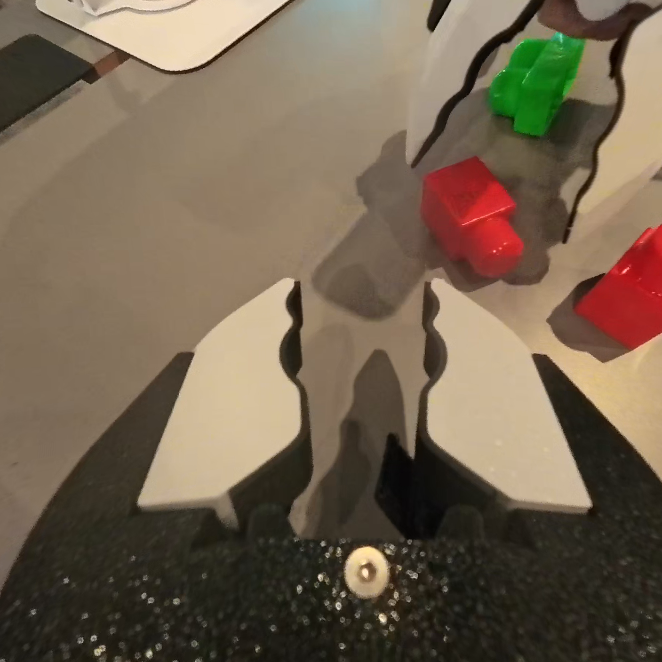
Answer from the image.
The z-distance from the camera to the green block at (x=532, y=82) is 20.0cm.
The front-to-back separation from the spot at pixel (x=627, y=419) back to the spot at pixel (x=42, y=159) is 11.9cm.
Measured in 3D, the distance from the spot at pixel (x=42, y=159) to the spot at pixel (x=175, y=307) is 17.1cm.
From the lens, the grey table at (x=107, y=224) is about 24.6cm away.
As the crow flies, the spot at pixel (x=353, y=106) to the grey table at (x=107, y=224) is 18.1cm.
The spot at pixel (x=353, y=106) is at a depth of 25.9cm.
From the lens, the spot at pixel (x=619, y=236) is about 19.1cm away.
